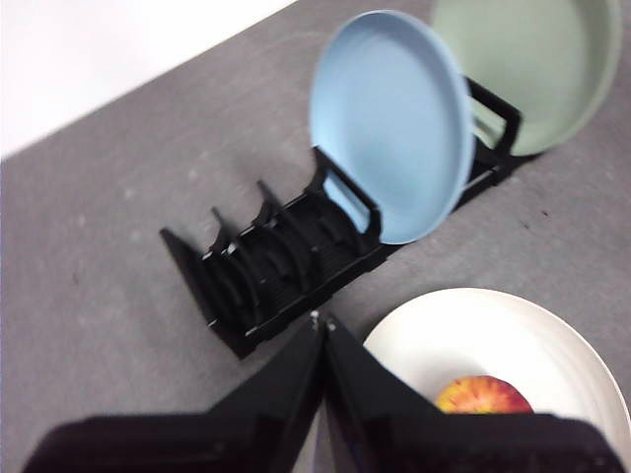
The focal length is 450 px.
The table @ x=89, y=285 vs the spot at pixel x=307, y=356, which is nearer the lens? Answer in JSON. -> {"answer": "spot at pixel x=307, y=356"}
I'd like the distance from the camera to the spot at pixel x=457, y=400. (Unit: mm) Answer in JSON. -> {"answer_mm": 302}
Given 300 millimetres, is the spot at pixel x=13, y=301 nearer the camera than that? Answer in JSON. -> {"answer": false}
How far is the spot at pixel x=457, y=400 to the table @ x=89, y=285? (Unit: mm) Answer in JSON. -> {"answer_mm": 398}
